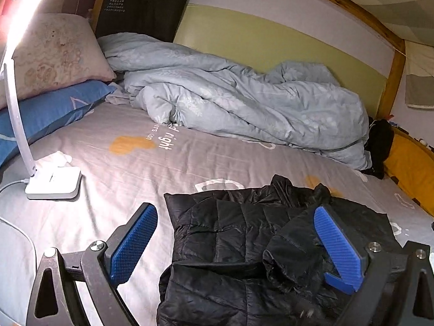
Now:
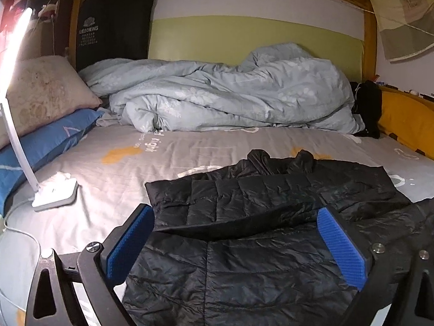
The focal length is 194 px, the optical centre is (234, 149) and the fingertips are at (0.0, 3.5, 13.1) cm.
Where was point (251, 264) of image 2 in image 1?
[283, 306]
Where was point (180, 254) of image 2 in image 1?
[221, 296]
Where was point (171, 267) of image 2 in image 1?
[214, 310]
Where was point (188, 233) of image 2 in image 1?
[224, 271]
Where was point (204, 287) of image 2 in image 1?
out of view
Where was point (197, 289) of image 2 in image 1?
out of view
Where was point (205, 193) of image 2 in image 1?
[233, 220]
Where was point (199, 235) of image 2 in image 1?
[235, 273]
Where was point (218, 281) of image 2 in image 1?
[258, 323]
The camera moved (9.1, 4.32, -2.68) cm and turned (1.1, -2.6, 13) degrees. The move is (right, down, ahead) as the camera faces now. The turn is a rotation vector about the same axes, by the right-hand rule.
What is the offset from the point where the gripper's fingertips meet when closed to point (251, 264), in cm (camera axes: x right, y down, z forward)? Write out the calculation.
Same point in image 1: (283, 306)
Lens distortion: too large to triangulate
Depth by eye: about 19.1 cm
Right of the camera: about 1.9 cm
Down from the camera: about 12.9 cm
Offset = (right, down, depth) - fingertips = (1.9, 12.9, 19.1) - (0.0, 3.5, 13.1) = (1.9, 9.4, 6.0) cm
Would closing now pinch that exact spot? no
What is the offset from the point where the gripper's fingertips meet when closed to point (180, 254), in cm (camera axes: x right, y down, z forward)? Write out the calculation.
Same point in image 1: (221, 296)
Lens distortion: too large to triangulate
Depth by eye: about 19.1 cm
Right of the camera: about -6.1 cm
Down from the camera: about 11.9 cm
Offset = (right, down, depth) - fingertips = (-6.1, 11.9, 19.1) - (0.0, 3.5, 13.1) = (-6.1, 8.4, 6.0) cm
Would closing now pinch that exact spot? no
